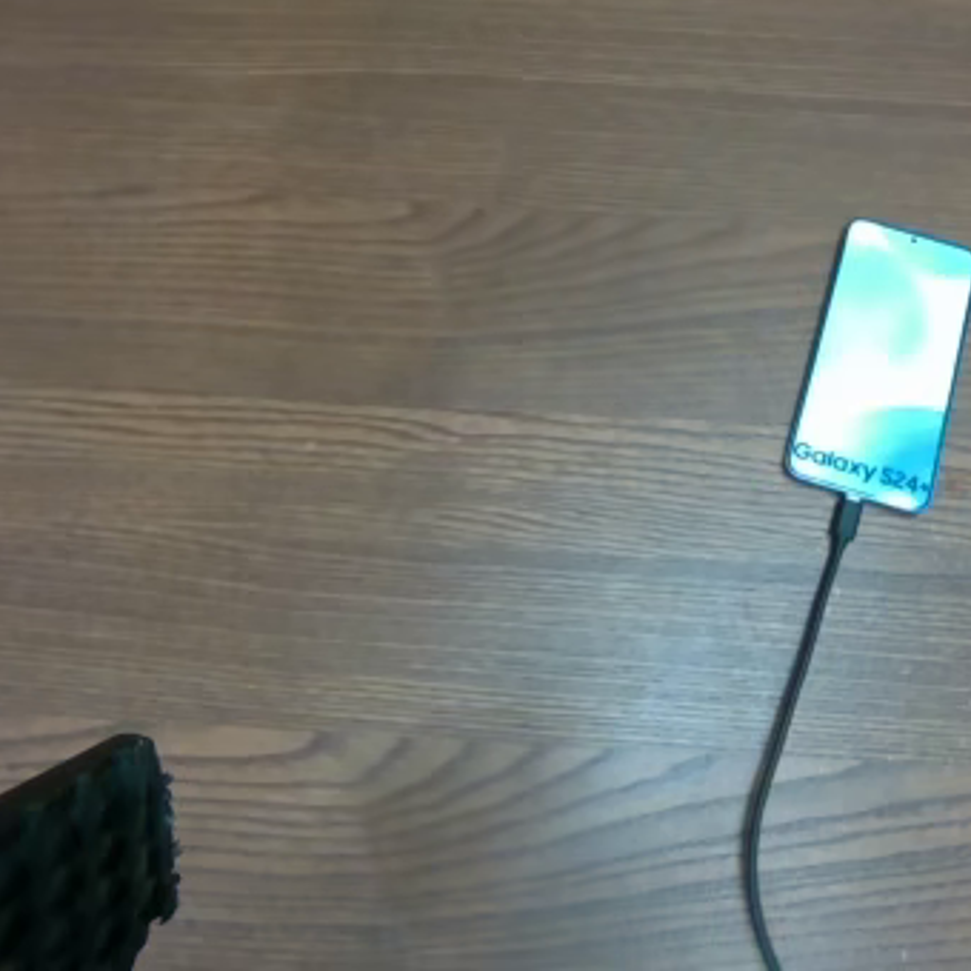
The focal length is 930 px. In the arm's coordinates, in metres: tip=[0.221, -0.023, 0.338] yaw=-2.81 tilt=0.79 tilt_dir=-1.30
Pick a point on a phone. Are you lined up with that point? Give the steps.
Phone: at (863, 446)
Going straight down, the gripper lands at: (557, 780)
Error right in the picture ≈ 0.150 m
Error up in the picture ≈ 0.163 m
Picture right, in the arm's axes = (cos(yaw), sin(yaw)) = (cos(-2.81), sin(-2.81)) = (-0.946, -0.326)
Picture up, in the arm's axes = (-sin(yaw), cos(yaw)) = (0.326, -0.946)
Move = error right × picture right + error up × picture up = 0.150 × (-0.946, -0.326) + 0.163 × (0.326, -0.946) = (-0.089, -0.203) m
New position = tip + move = (0.221, -0.023) + (-0.089, -0.203) = (0.132, -0.226) m
Length of the move = √((-0.089)² + (-0.203)²) = 0.222 m
Lined up (within 0.02 m)? 0.222 ≥ 0.02, so no
